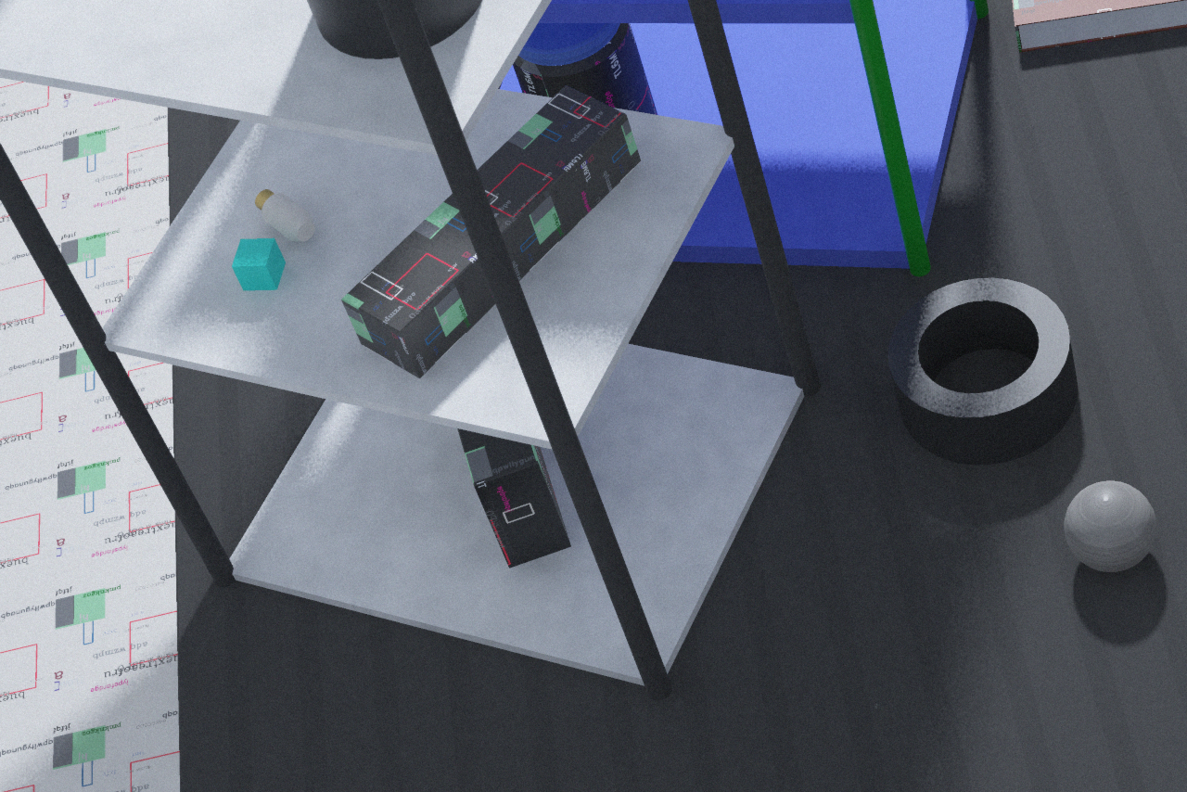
real distance the spot at (646, 396) to the cube @ (259, 264) (feet)	1
depth of the box @ (529, 214) (feet)	5
depth to the spot at (315, 395) (feet)	5
